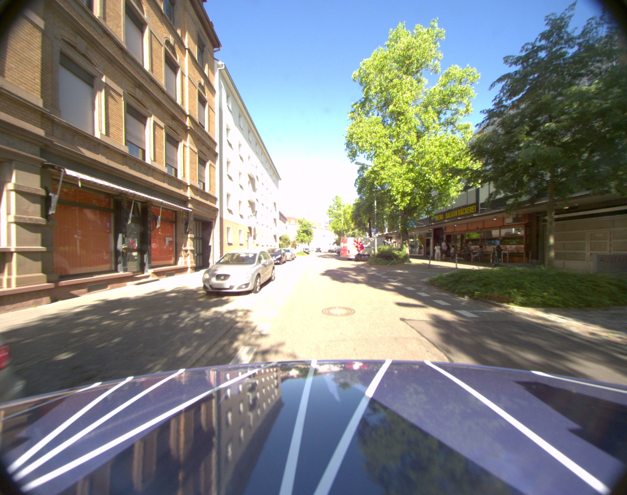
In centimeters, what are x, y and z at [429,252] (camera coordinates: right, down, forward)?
(1486, 40, 2862)

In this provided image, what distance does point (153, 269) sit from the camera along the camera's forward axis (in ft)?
34.1

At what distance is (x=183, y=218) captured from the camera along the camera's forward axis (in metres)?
12.3

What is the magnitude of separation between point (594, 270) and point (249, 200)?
2411 centimetres

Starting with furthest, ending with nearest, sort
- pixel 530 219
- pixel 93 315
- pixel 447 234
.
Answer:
1. pixel 447 234
2. pixel 530 219
3. pixel 93 315

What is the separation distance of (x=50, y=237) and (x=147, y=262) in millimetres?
3621

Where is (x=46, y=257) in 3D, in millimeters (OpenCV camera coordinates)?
(-7402, 205, 6074)

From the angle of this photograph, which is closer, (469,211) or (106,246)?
(106,246)

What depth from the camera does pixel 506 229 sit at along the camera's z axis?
51.5 ft

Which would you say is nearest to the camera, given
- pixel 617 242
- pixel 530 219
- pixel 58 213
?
pixel 58 213

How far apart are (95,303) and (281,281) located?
6426 mm

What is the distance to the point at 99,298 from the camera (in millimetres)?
7176

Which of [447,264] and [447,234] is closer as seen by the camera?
[447,264]

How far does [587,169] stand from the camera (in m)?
6.33

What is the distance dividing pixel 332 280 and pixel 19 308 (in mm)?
9646

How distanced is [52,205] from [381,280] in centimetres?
1161

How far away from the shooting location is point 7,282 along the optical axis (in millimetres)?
5267

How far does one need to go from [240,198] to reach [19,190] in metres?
15.9

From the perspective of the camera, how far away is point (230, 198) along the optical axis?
18.8 metres

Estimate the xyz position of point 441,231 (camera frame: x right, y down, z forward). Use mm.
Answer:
(14706, -2170, 25565)

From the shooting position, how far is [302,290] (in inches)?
330

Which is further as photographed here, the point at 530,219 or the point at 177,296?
the point at 530,219

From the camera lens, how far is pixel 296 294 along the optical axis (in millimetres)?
7793
